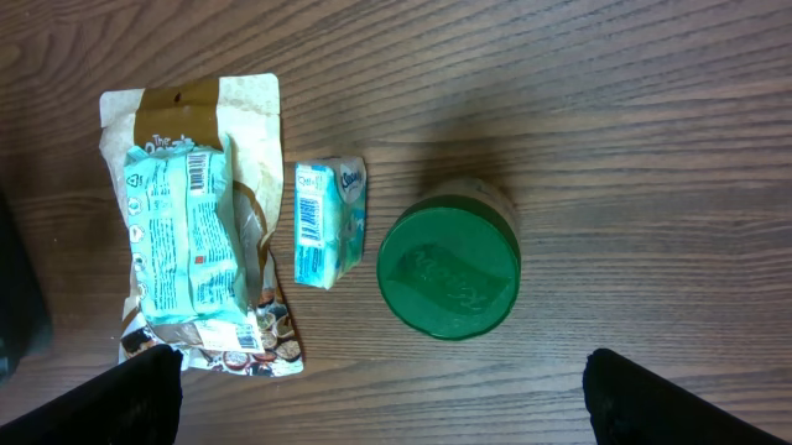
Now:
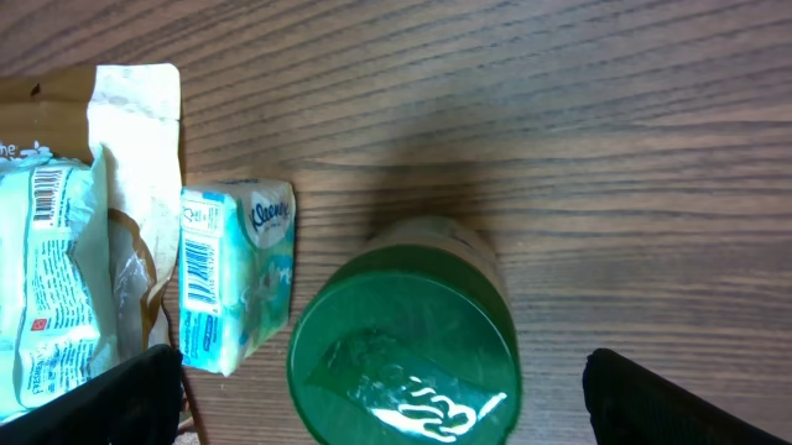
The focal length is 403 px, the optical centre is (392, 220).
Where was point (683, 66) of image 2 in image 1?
[651, 59]
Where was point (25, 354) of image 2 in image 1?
[193, 278]
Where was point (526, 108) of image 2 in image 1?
[533, 95]
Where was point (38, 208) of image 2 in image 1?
[193, 181]
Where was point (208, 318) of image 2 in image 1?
[315, 250]
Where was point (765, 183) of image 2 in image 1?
[713, 145]
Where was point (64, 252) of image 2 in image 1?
[213, 210]
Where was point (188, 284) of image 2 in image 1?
[302, 228]
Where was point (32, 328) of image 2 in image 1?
[195, 262]
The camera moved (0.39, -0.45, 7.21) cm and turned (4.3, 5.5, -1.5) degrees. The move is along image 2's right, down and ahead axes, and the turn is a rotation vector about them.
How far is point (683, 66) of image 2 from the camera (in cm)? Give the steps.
Same point in image 1: (651, 59)
Lens distortion: small
With the camera's turn undone = (651, 59) rotated by (-4.3, -5.5, 1.5) degrees = (597, 106)
Parallax in x = 597 - 683 = -86 px
Pixels from centre = 597 - 392 = 205 px
Depth = (focal length · move right - pixels from centre · move ahead) / parallax = (403 · 0.39 - 205 · 7.21) / (-86) = (157.17 - 1478.05) / (-86) = -1320.88 / (-86) = 15.4 cm
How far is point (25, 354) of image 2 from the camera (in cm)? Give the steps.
Same point in image 1: (193, 278)
Lens distortion: small
With the camera's turn undone = (193, 278) rotated by (-4.3, -5.5, 1.5) degrees = (137, 307)
Parallax in x = 137 - 25 = 112 px
Pixels from centre = 137 - 392 = -255 px
Depth = (focal length · move right - pixels from centre · move ahead) / parallax = (403 · 0.39 - (-255) · 7.21) / 112 = (157.17 - (-1838.55)) / 112 = 1995.72 / 112 = 17.8 cm
